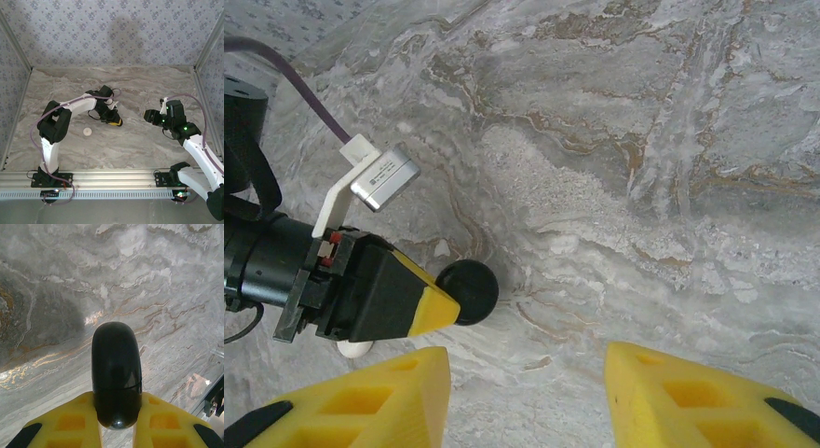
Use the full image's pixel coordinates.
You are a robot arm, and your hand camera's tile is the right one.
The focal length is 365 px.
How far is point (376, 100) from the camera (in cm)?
50.0
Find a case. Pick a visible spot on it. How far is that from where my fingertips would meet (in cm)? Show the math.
Where the fingertips would meet: pixel (527, 362), depth ≈ 9.3 cm
Case: pixel (355, 350), depth ≈ 37.1 cm
Ahead = object depth - fingertip depth = 37.1 - 9.3 = 27.8 cm
Right of the fingertips ≈ -17.3 cm
Down from the fingertips ≈ 9.4 cm
Straight-line distance = √(ahead² + right² + down²) = √(27.8² + (-17.3)² + 9.4²) = 34.1 cm
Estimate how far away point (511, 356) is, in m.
0.29
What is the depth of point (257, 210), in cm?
21.8
